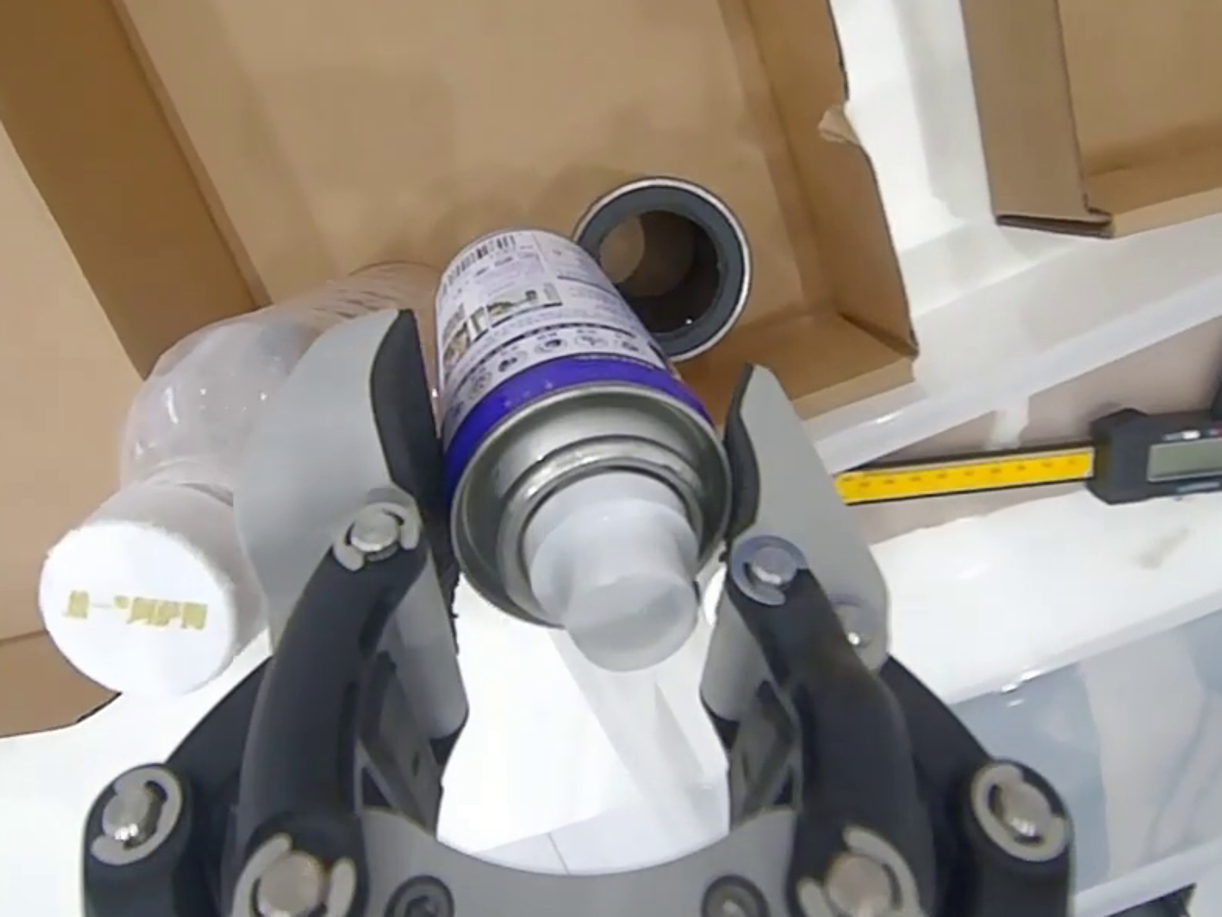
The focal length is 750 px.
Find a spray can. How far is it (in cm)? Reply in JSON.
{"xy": [590, 487], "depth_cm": 10.6}
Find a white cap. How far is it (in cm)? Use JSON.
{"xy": [611, 550], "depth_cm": 9.9}
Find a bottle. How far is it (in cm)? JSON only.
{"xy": [148, 596], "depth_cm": 10.6}
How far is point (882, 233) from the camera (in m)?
0.209
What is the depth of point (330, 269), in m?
0.272
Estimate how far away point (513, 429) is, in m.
0.108
